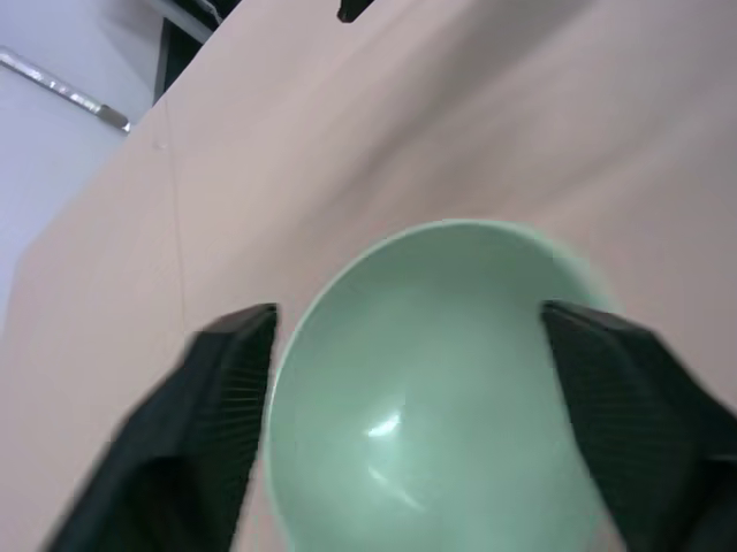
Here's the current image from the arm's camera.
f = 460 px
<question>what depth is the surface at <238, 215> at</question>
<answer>approx. 39.6 cm</answer>
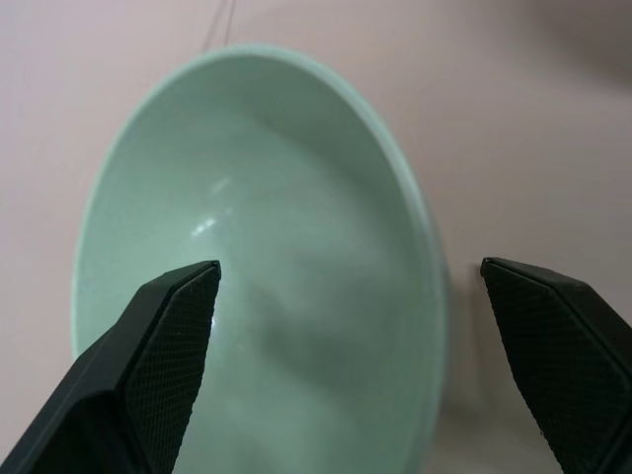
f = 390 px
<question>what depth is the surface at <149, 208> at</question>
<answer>approx. 15.4 cm</answer>
